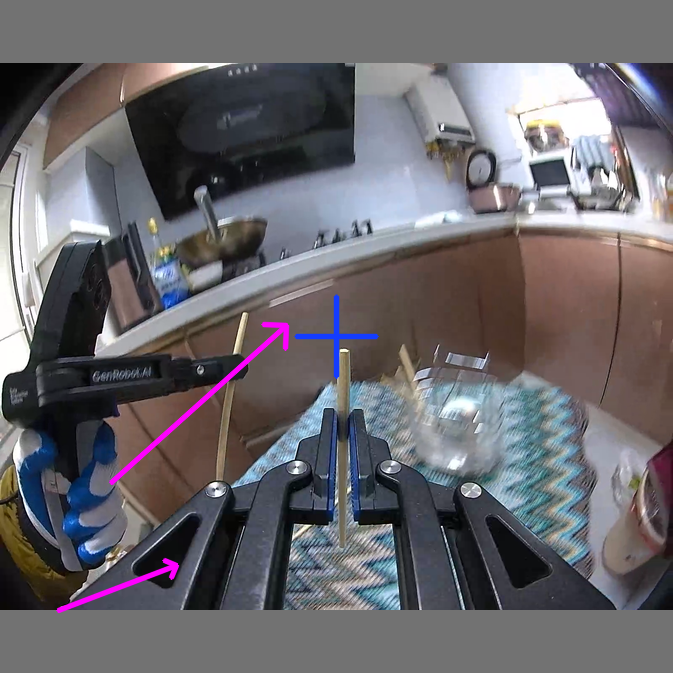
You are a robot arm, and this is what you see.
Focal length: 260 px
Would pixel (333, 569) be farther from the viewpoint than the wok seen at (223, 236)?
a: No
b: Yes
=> a
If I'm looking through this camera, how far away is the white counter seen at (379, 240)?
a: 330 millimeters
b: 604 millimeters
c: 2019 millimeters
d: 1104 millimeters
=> b
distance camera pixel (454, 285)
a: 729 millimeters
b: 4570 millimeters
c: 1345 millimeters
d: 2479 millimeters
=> a
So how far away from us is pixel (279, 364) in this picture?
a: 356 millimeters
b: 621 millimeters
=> b
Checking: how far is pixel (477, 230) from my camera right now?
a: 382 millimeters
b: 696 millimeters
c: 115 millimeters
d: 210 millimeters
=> b
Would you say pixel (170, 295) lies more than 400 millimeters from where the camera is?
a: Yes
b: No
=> a
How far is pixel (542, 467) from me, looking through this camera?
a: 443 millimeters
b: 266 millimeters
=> b
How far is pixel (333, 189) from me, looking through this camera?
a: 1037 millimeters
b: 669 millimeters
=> a
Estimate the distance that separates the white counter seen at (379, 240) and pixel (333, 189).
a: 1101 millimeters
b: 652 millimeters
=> b
